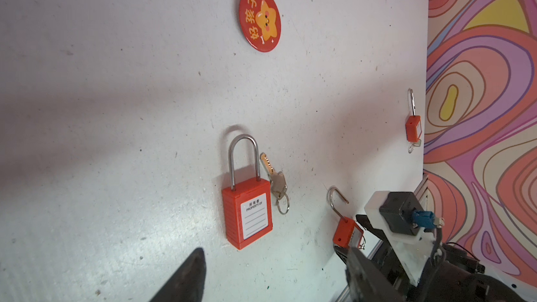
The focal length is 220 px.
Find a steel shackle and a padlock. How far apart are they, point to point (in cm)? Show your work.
Steel shackle: at (238, 138), depth ≈ 17.8 cm
Padlock: at (247, 203), depth ≈ 17.8 cm
Gap in the image plane ≈ 5.0 cm
Depth gap = 17.8 − 17.8 = 0.0 cm
Distance = √(gap in the image plane² + depth gap²) = √(5.0² + 0.0²) = 5.0 cm
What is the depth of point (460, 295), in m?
0.218
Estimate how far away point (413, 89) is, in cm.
51.6
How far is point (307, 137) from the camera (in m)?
0.258
